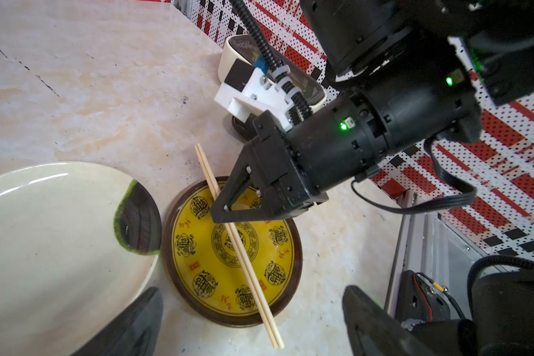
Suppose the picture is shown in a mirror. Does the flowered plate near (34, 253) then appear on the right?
yes
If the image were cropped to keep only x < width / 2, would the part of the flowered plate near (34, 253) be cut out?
no
